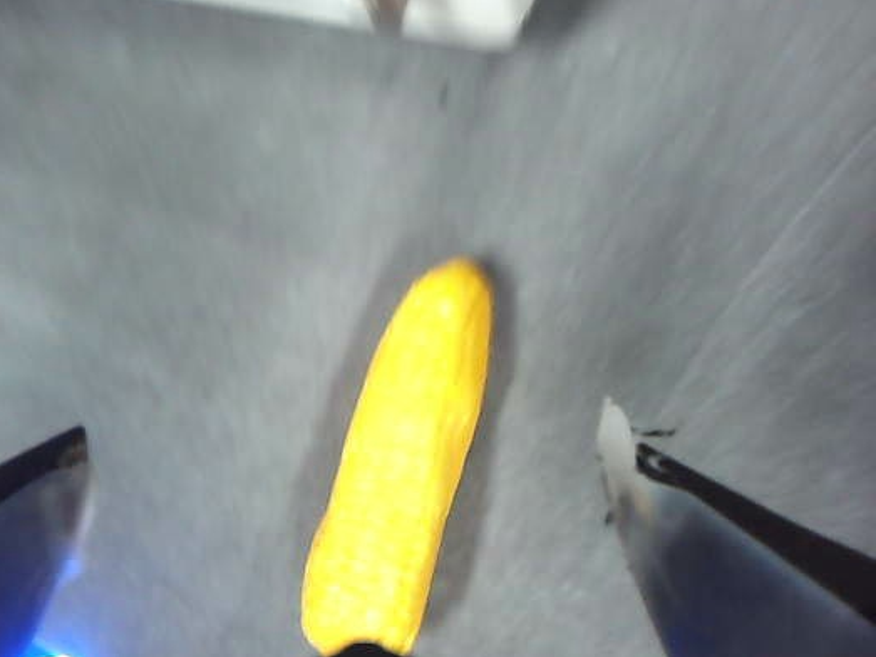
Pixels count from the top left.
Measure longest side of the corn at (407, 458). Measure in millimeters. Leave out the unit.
129
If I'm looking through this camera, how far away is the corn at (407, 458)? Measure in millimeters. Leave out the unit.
239
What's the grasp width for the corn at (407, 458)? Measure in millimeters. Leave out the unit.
40
